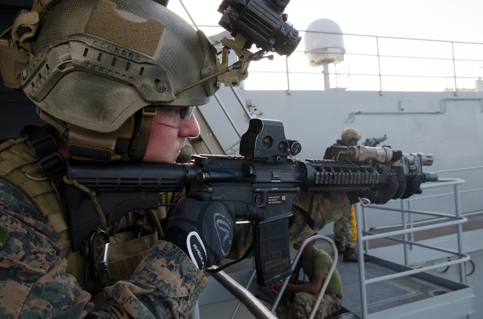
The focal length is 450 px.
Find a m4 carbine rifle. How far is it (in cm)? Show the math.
Location: (238, 182)
Opposite edges: (70, 205), (432, 173)
Size in pixels = √((432 − 70)² + (205 − 173)²) = 363 px
Real size ≈ 73.1 cm
Distance from the camera = focal length × real size / size in pixels = 450 × 73.1 / 363 = 90.6 cm
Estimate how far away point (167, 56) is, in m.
0.773
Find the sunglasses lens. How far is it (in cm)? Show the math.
Location: (175, 115)
Opposite edges: (157, 117), (192, 113)
Size in pixels = √((192 − 157)² + (117 − 113)²) = 35 px
Real size ≈ 6.2 cm
Distance from the camera = focal length × real size / size in pixels = 450 × 6.2 / 35 = 79.7 cm
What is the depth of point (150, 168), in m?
0.784
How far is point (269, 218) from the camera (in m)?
0.929
